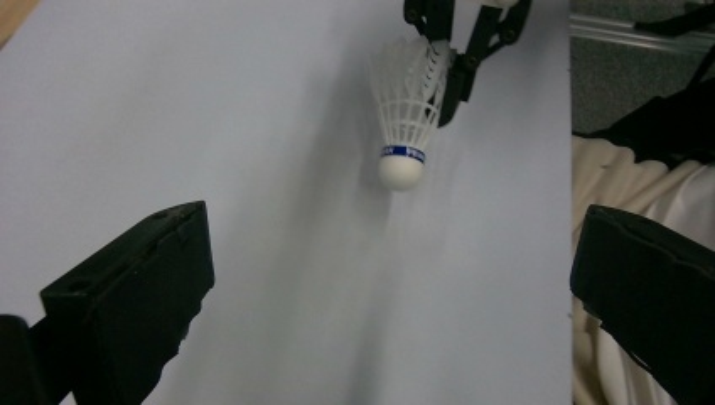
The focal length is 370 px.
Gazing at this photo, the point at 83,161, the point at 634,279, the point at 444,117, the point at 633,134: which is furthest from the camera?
the point at 633,134

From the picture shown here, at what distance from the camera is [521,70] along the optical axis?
12.05 inches

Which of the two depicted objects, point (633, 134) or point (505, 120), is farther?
point (633, 134)

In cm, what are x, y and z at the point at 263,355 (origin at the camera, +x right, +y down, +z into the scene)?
(-5.8, 9.3, 22.4)

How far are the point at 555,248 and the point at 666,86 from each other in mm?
1153

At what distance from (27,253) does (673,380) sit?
34.1 cm

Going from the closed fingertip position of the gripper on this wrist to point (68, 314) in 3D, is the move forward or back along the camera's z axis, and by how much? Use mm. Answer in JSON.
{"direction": "back", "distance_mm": 61}

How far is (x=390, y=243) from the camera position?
0.249 meters

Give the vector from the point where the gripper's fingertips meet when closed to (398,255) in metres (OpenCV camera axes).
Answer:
(0.018, 0.028, 0.133)

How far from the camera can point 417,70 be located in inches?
7.87

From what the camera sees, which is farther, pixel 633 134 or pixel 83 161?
pixel 633 134

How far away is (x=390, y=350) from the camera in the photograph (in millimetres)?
223

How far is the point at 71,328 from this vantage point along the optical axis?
53 millimetres

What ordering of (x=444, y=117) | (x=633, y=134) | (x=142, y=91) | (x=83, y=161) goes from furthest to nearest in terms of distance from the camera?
(x=633, y=134) > (x=142, y=91) > (x=83, y=161) > (x=444, y=117)

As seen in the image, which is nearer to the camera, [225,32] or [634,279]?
[634,279]

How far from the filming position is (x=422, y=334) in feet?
0.740

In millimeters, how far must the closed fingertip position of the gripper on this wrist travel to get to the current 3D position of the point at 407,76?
119

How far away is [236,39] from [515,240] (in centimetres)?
28.7

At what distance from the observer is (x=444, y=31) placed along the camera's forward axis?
19.2cm

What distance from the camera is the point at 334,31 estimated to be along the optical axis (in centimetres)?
32.9

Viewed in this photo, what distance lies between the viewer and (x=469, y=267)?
24.1 cm

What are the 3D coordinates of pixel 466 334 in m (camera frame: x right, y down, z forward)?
(0.067, 0.081, 0.225)

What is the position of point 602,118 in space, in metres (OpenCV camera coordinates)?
(0.679, -0.233, 1.006)

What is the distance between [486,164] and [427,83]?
0.320 ft

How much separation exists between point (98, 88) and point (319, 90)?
188 millimetres

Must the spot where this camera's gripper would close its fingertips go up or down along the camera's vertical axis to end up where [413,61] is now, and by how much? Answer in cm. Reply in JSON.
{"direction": "up", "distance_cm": 8.4}

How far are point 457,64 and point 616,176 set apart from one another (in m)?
0.219
